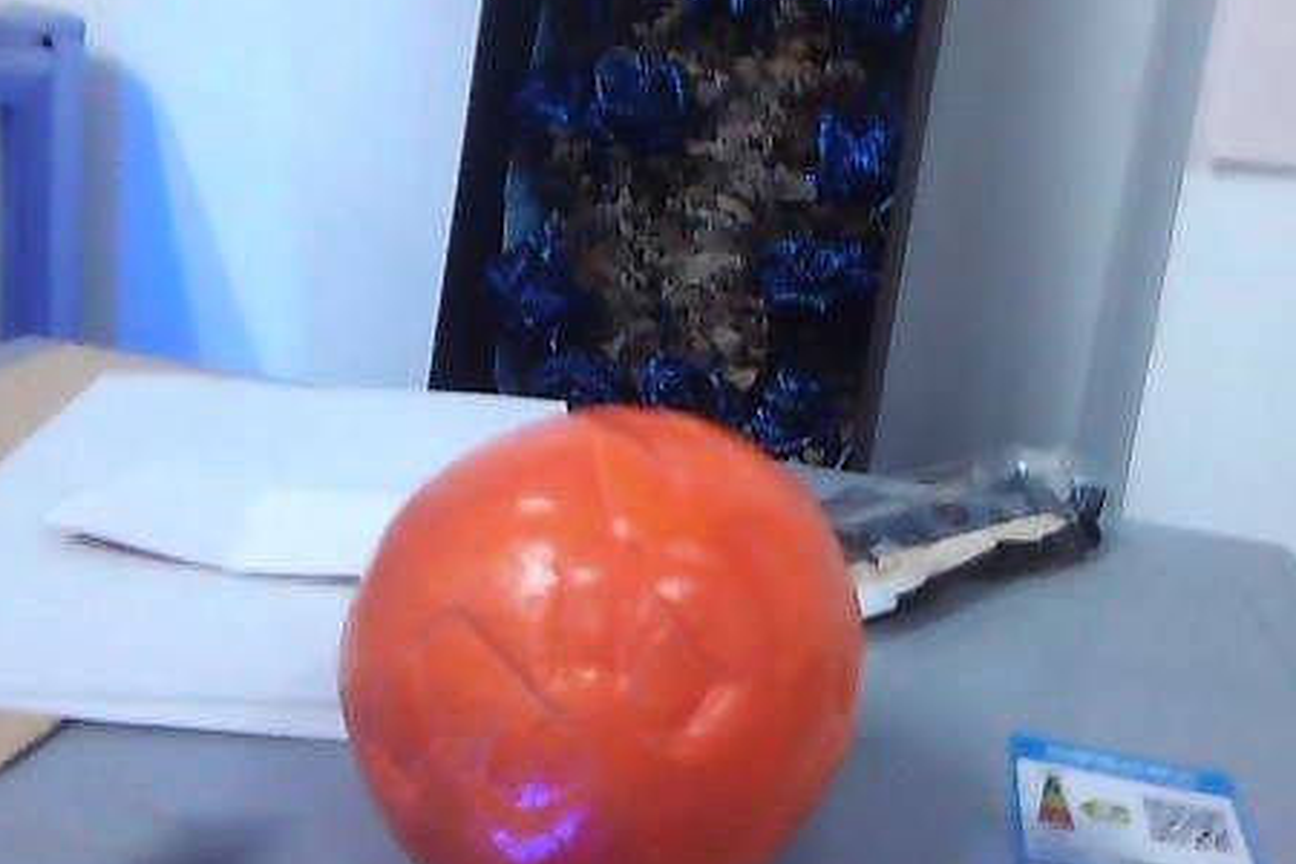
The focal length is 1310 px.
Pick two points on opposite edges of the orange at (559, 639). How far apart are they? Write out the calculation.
Real size ≈ 7.2 cm
Endpoints: (389, 526), (811, 807)
Size in the image = √((811 − 389)² + (807 − 526)²) = 507 px
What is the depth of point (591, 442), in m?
0.191
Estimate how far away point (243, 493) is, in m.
0.335
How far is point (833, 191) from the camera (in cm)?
62.0
